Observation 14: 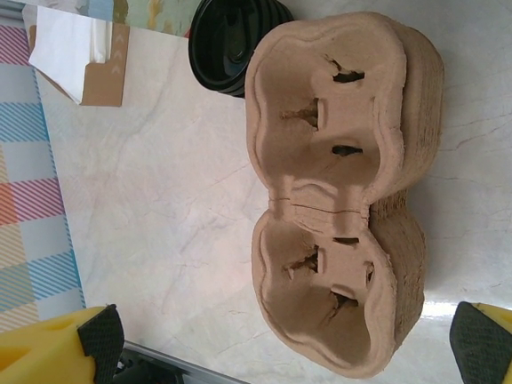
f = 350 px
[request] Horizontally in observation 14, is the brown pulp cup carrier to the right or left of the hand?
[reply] right
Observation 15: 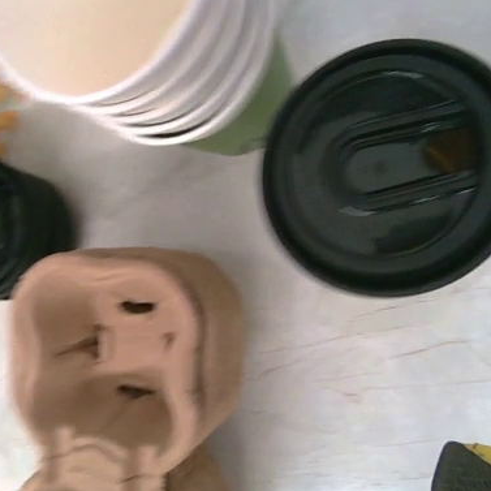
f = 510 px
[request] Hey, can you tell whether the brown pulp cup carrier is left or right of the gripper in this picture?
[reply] left
